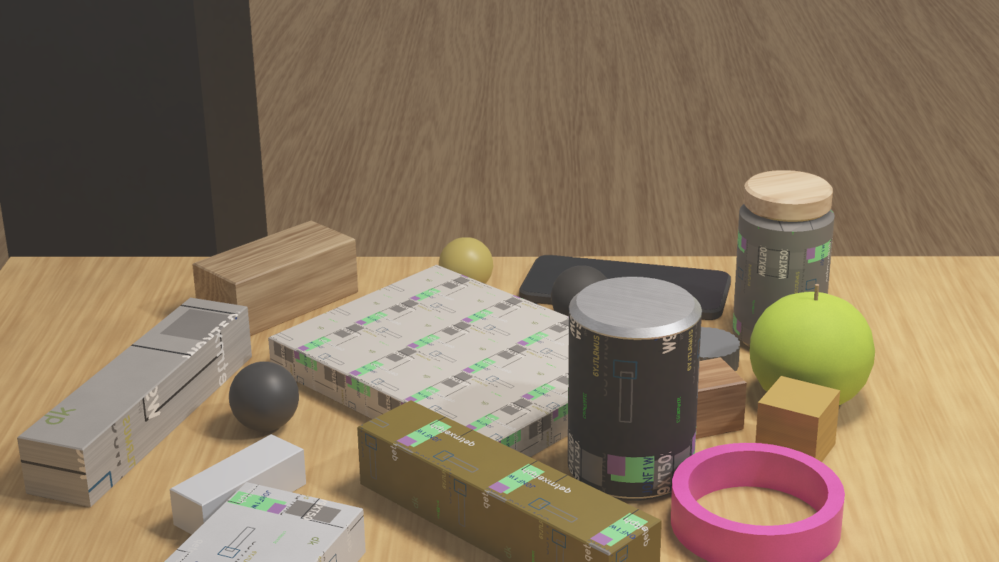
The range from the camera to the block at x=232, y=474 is 34.7 inches.
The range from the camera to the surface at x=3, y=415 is 39.1 inches.
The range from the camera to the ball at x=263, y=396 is 37.3 inches.
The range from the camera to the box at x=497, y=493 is 32.8 inches.
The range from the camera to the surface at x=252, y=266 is 42.9 inches.
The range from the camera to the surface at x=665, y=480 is 35.1 inches.
